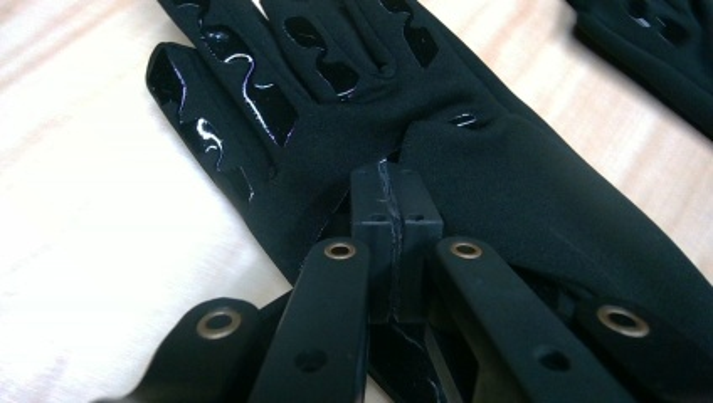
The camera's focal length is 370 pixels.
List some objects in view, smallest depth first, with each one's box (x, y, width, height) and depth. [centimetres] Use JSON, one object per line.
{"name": "black glove", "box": [148, 0, 565, 351], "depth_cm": 12.1}
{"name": "black glove", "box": [568, 0, 145, 139], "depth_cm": 16.1}

